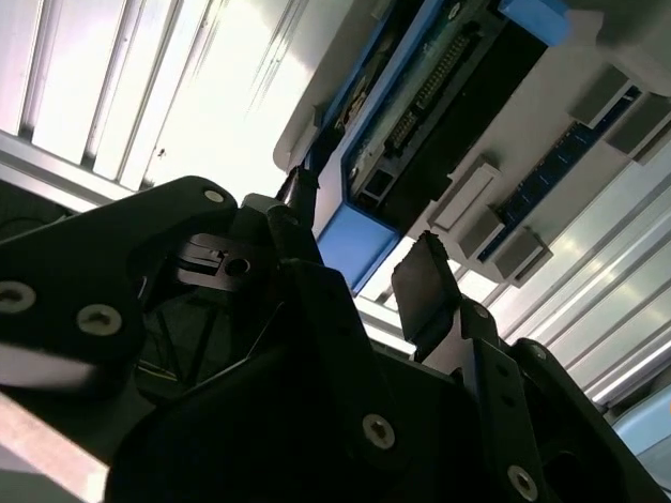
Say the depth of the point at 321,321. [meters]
0.079 m

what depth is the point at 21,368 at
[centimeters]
5.6 cm

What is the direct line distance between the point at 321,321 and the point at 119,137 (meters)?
0.258 m

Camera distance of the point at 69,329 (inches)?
2.3 in

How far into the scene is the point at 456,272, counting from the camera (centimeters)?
34.0 cm

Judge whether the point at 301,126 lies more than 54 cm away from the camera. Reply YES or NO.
NO

